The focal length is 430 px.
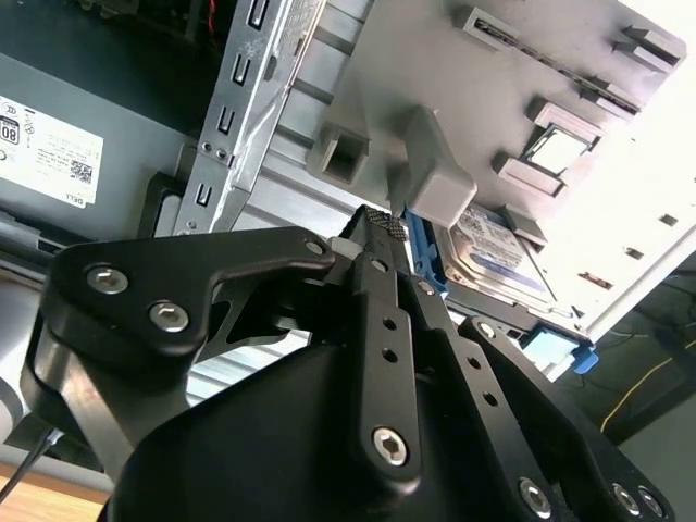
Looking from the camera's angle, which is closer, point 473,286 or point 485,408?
point 485,408

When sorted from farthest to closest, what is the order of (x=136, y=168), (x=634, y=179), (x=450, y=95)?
(x=634, y=179)
(x=450, y=95)
(x=136, y=168)

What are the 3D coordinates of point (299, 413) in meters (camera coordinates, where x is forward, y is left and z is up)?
(0.070, 0.008, -0.025)

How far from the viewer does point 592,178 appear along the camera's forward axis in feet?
1.202

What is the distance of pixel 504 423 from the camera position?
0.253 feet

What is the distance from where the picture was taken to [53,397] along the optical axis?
78 millimetres

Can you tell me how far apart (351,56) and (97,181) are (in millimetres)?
200

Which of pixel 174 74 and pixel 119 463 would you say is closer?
pixel 119 463

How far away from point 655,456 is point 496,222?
1.872 meters

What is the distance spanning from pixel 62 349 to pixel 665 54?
0.371 metres

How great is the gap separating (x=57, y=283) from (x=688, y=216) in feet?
1.554

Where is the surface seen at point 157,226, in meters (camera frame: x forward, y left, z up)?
(0.212, 0.093, 0.016)

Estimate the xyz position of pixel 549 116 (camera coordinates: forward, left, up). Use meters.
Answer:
(0.322, -0.153, 0.107)

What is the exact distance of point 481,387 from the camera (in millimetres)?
85

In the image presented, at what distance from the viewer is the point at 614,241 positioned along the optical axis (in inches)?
15.66

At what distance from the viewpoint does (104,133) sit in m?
0.200

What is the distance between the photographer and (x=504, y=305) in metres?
0.247

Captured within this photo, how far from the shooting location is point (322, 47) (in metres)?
0.320

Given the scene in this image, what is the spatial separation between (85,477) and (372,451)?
2.406 metres

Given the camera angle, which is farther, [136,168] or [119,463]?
[136,168]

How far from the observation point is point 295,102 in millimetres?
343

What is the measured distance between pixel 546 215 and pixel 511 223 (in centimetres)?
4.7

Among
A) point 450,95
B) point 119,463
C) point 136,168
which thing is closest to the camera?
point 119,463
